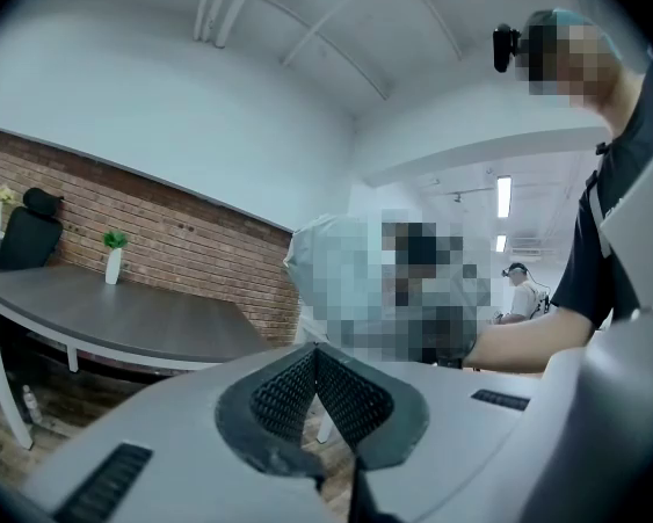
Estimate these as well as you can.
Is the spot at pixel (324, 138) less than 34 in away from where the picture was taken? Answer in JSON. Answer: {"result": false}
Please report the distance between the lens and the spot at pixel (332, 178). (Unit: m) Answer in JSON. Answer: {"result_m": 1.652}
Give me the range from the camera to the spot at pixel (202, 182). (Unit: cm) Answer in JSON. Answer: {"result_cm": 93.0}
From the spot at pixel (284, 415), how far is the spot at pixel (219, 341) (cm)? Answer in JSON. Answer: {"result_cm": 69.1}
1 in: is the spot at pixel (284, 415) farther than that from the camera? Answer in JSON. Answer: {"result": true}
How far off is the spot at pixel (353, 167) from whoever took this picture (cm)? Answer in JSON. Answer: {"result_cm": 174.0}
